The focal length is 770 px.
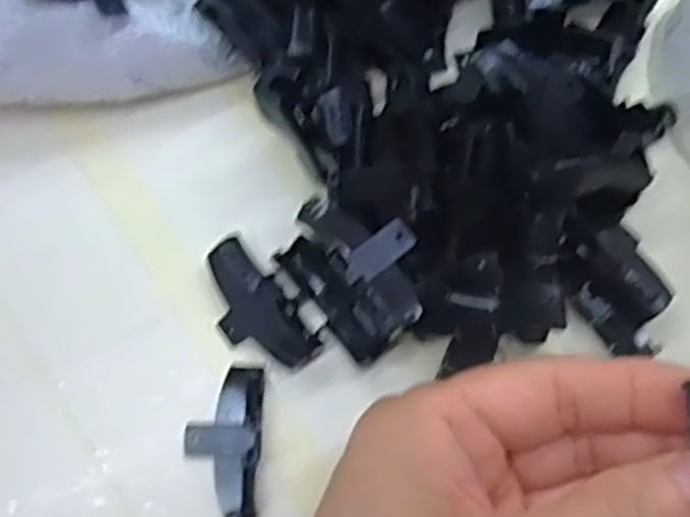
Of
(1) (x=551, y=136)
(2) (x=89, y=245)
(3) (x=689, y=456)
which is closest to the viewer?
(3) (x=689, y=456)

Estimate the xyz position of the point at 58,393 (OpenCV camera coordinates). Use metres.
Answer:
(-0.082, 0.038, 0.219)

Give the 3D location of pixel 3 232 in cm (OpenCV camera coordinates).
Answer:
(-10.2, -0.8, 22.9)

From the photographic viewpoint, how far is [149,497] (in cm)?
21.4

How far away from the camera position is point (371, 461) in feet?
0.563

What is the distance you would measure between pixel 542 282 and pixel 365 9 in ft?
0.310

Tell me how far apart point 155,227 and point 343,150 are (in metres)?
0.063

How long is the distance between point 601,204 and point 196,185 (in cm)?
11.8

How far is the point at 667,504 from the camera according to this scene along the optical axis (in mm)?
162

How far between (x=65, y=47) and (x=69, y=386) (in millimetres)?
95

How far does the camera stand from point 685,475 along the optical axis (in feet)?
0.541

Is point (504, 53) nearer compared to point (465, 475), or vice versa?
point (465, 475)

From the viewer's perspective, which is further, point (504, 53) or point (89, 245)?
point (89, 245)

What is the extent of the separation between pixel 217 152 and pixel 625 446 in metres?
0.140

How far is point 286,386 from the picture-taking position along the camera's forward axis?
22.0 cm

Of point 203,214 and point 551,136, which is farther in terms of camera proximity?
point 203,214

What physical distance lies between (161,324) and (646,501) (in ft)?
0.444

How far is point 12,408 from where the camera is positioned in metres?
0.218

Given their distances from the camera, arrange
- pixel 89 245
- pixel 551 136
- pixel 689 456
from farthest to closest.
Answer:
pixel 89 245 → pixel 551 136 → pixel 689 456

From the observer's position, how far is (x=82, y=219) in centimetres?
22.9

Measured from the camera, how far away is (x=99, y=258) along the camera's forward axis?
0.227 m

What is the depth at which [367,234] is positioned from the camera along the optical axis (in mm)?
207

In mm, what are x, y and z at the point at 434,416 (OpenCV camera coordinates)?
(21, 36, 176)
